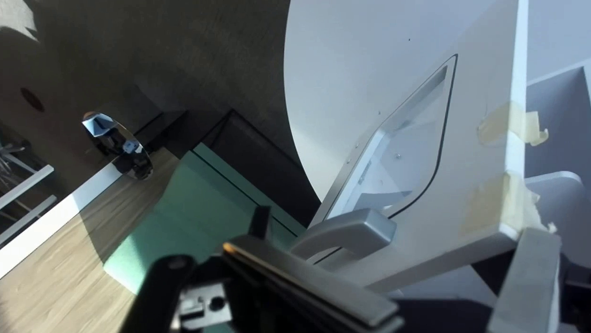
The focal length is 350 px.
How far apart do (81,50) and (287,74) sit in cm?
204.6

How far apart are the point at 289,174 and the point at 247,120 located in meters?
0.378

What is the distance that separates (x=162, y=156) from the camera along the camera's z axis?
2.266 m

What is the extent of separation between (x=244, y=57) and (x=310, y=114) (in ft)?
3.517

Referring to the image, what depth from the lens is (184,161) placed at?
1.579 metres

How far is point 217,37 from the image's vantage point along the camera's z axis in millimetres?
1541

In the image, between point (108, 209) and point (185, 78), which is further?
point (108, 209)

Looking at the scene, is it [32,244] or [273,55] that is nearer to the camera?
[273,55]

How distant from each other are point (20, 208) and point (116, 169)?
295.5 cm

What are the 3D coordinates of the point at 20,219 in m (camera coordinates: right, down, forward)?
(-3.165, 0.610, 4.046)

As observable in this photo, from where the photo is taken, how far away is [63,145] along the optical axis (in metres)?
3.104

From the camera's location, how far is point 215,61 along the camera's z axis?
64.45 inches

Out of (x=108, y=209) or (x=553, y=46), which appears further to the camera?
(x=108, y=209)

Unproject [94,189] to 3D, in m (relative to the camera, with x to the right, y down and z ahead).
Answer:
(-1.173, 0.137, 2.042)

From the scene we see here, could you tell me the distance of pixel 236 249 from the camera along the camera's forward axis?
104 mm

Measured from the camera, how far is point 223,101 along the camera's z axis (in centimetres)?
178.5

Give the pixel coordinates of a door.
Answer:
(456,186)

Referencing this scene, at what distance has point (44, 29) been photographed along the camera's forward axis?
6.943ft
